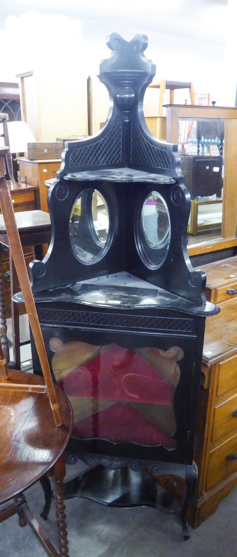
true width of the ebonised corner display unit at <124, 286> = 2 feet
the lattice fretwork panel at <116, 319> long side = 2 feet
the ebonised corner display unit at <124, 286> end-to-end length = 6 feet
